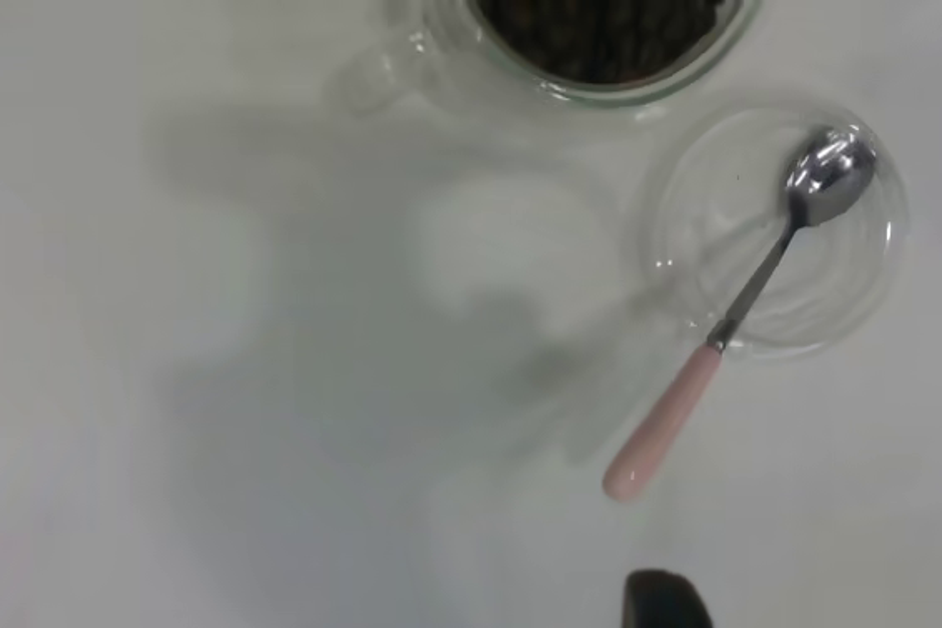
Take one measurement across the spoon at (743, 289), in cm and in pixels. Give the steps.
Actual size ~ 14.6 cm
Edges: (604, 477), (860, 134)
Size in pixels = sqrt((860 - 604)**2 + (477 - 134)**2) = 428 px
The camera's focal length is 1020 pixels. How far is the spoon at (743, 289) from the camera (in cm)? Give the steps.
Depth = focal length * actual size / size in pixels = 1020 * 14.6 / 428 = 34.8 cm
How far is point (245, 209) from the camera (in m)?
0.339
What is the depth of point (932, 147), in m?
0.355
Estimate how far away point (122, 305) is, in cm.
34.3
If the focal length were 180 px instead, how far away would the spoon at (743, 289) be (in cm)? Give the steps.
Depth = focal length * actual size / size in pixels = 180 * 14.6 / 428 = 6.1 cm
